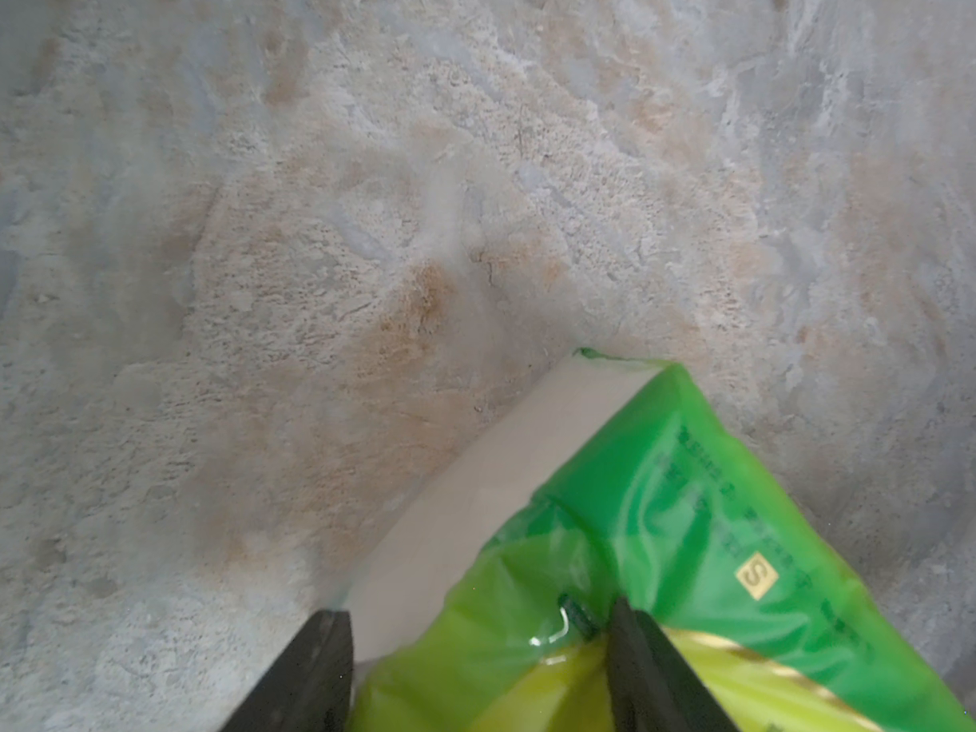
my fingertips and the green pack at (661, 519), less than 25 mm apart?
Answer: nope
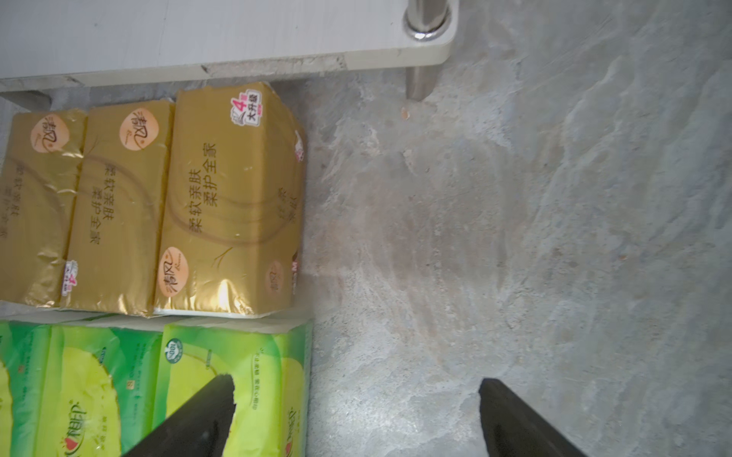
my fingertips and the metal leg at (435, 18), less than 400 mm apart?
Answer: yep
